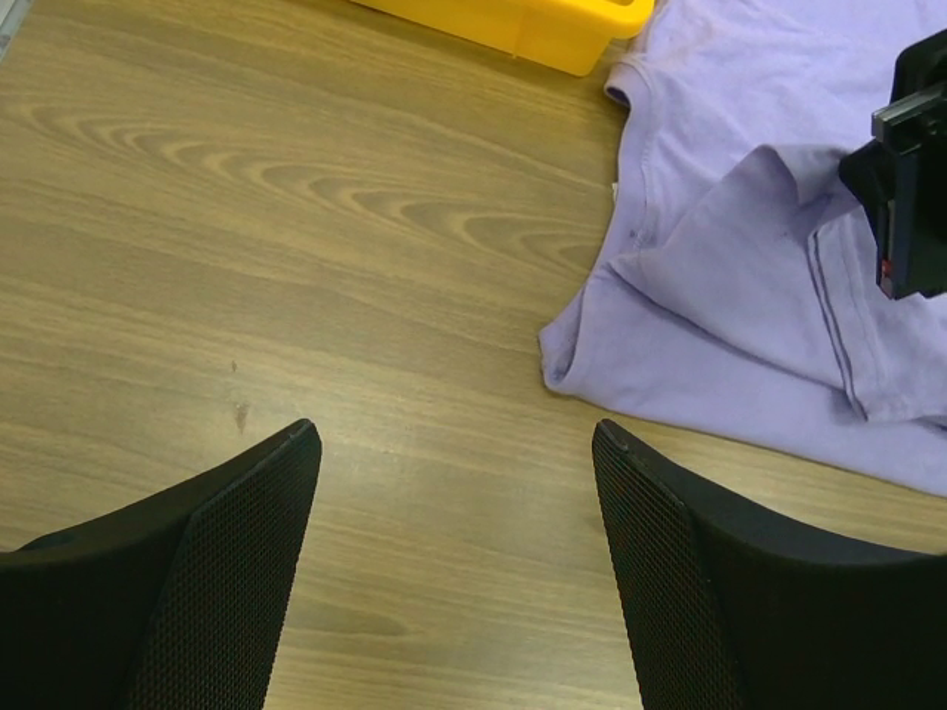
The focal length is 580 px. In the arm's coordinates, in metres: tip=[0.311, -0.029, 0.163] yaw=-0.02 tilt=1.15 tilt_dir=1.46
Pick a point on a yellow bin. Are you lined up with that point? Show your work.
Yellow bin: pixel (564, 36)
Where the gripper would land if lowered straight down: (408, 477)
Offset right in the image ≈ 0.079 m
Offset up in the image ≈ 0.247 m
Image right, in the arm's axes = (cos(yaw), sin(yaw)) = (cos(-0.02), sin(-0.02)) = (1.000, -0.020)
Image up, in the arm's axes = (-sin(yaw), cos(yaw)) = (0.020, 1.000)
Move = offset right × image right + offset up × image up = 0.079 × (1.000, -0.020) + 0.247 × (0.020, 1.000) = (0.084, 0.245) m
Target = tip + move = (0.311, -0.029) + (0.084, 0.245) = (0.395, 0.216) m
Distance to move = √(0.084² + 0.245²) = 0.259 m
Lined up (within 0.02 m)? 0.259 ≥ 0.02, so no
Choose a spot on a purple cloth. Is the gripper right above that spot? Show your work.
Purple cloth: pixel (731, 314)
Where the gripper would land if lowered straight down: (408, 477)
Offset right in the image ≈ 0.184 m
Offset up in the image ≈ 0.095 m
Image right, in the arm's axes = (cos(yaw), sin(yaw)) = (cos(-0.02), sin(-0.02)) = (1.000, -0.020)
Image up, in the arm's axes = (-sin(yaw), cos(yaw)) = (0.020, 1.000)
Move = offset right × image right + offset up × image up = 0.184 × (1.000, -0.020) + 0.095 × (0.020, 1.000) = (0.186, 0.091) m
Target = tip + move = (0.311, -0.029) + (0.186, 0.091) = (0.497, 0.062) m
Distance to move = √(0.186² + 0.091²) = 0.207 m
Lined up (within 0.02 m)? 0.207 ≥ 0.02, so no
